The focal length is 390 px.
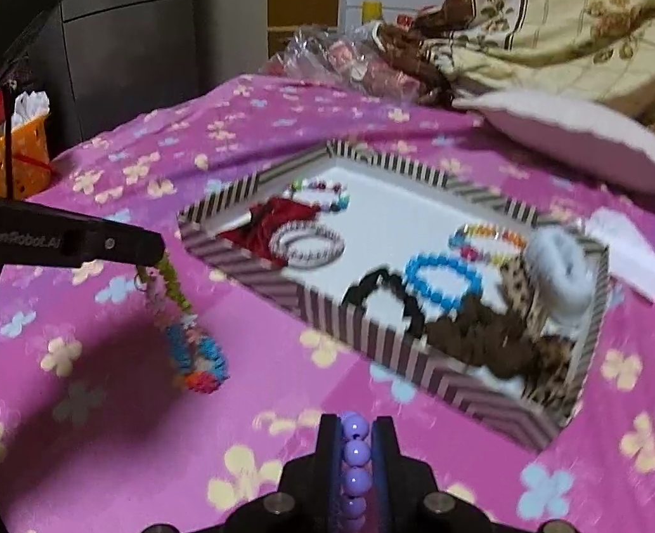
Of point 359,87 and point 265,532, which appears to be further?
point 359,87

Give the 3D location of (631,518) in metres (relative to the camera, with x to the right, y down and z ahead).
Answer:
(0.178, 0.138, 0.136)

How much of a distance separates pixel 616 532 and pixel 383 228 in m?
0.31

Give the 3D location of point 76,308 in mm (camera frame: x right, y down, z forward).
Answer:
(-218, 28, 285)

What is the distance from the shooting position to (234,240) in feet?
1.06

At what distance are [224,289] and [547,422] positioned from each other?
245 mm

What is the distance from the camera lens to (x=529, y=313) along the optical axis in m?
0.24

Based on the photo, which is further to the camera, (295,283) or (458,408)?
(295,283)

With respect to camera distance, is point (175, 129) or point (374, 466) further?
point (175, 129)

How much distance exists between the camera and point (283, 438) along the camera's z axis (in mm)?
199

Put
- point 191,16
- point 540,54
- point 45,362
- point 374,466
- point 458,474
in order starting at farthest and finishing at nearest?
point 191,16, point 540,54, point 45,362, point 458,474, point 374,466

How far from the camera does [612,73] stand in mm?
635

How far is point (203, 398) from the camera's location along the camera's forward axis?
218 millimetres

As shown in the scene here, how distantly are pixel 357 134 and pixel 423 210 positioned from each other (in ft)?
0.67

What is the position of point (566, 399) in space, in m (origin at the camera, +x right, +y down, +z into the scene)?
(0.137, 0.072, 0.181)

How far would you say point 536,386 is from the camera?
0.658 ft

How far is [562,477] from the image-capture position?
0.17 metres

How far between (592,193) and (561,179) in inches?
2.10

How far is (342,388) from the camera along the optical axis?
0.742 ft

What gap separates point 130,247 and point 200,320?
4.30 inches

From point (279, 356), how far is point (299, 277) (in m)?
0.08

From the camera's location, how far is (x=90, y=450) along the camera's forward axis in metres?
0.18

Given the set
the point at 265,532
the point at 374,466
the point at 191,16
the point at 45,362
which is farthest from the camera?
the point at 191,16
